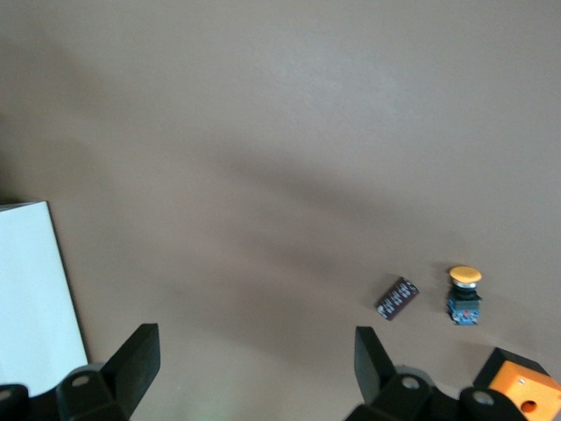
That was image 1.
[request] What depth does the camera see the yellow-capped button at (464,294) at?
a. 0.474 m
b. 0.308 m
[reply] a
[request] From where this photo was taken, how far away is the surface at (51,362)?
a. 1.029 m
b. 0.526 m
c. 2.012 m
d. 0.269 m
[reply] b
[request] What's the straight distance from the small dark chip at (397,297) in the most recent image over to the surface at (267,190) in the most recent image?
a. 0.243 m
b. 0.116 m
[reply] a
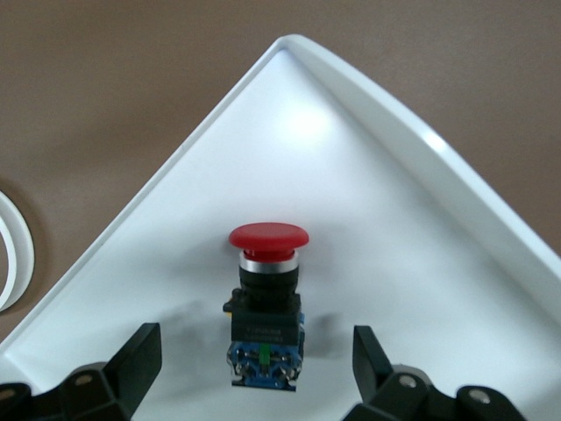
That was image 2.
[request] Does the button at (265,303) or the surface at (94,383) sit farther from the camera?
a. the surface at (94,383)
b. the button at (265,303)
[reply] b
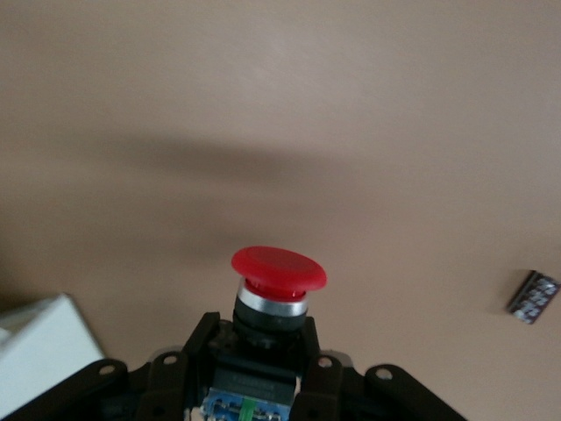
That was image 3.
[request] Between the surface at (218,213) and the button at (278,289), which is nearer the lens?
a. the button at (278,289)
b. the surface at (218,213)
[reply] a
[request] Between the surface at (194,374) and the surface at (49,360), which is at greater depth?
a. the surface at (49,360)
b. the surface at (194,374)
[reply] a
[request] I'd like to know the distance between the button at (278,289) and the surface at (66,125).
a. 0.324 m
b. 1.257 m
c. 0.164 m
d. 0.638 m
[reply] a
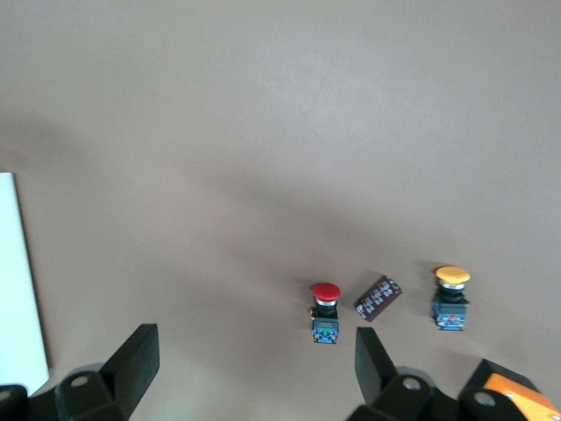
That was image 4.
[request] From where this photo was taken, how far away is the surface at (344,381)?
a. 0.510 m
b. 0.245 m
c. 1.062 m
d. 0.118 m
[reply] a
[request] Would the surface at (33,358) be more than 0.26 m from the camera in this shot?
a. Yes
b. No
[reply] a
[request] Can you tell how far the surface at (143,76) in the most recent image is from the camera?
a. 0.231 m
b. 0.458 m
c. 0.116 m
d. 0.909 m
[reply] b
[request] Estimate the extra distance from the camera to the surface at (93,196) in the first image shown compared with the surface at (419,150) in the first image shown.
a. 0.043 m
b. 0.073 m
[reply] b
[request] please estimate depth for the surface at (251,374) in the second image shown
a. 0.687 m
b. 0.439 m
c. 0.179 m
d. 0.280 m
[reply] c
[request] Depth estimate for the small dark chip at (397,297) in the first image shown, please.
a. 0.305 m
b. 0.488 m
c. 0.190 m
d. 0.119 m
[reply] b
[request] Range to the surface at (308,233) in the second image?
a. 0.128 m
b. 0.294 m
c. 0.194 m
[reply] c
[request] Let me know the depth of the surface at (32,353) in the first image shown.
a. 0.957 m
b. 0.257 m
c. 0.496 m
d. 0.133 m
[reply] c
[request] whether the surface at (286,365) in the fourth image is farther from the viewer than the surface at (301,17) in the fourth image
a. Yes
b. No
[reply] a
